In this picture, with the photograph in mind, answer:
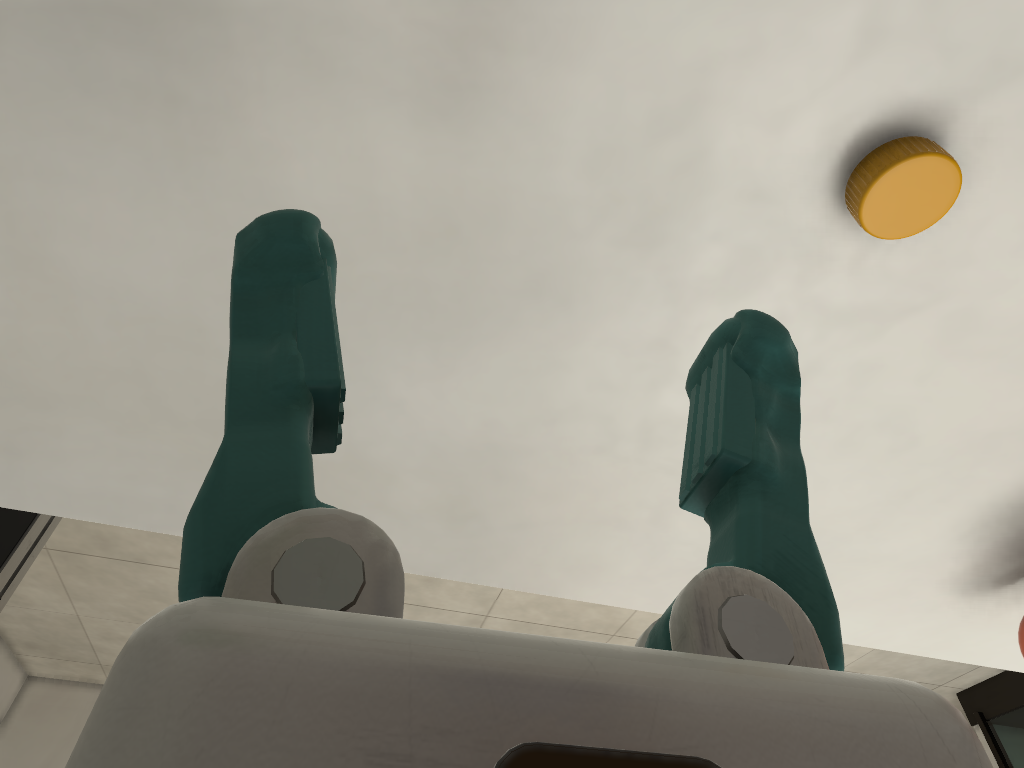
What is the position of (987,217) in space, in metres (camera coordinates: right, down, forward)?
(0.152, -0.053, 0.196)

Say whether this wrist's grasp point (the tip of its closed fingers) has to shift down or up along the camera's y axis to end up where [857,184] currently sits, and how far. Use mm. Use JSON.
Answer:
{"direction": "up", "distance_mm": 44}

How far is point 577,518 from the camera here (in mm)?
318

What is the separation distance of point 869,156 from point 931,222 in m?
0.03

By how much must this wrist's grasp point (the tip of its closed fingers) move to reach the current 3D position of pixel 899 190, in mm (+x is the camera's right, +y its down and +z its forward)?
(110, -41, 56)

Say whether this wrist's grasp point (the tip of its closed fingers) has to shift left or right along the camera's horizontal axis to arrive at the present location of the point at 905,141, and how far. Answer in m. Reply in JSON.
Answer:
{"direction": "right", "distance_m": 0.111}

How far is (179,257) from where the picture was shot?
214 millimetres

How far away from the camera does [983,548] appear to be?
0.33 m

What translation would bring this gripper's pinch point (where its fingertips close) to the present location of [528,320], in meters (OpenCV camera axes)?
(0.003, -0.008, 0.107)

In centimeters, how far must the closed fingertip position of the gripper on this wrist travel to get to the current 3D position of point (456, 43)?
8.9

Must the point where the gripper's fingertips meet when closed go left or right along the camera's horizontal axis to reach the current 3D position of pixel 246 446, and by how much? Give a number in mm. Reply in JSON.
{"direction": "left", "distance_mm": 35}

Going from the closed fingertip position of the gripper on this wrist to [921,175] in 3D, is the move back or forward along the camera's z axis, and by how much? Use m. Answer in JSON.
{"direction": "forward", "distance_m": 0.052}

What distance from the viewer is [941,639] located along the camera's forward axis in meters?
0.40

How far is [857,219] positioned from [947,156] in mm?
26

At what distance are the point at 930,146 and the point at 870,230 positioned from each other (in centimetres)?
2.6

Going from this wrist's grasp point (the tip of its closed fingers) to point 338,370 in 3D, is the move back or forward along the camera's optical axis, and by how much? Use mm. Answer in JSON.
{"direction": "back", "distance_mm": 36}

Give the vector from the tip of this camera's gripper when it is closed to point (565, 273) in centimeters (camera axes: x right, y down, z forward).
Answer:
(1.6, -2.3, 9.2)

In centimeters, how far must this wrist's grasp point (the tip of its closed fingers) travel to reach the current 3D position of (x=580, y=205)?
8.7

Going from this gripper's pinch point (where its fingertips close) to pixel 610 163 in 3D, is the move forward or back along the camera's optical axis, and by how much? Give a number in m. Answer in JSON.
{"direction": "forward", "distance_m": 0.065}

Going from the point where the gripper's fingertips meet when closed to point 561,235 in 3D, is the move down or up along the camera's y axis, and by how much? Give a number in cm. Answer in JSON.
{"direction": "up", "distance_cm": 3.4}
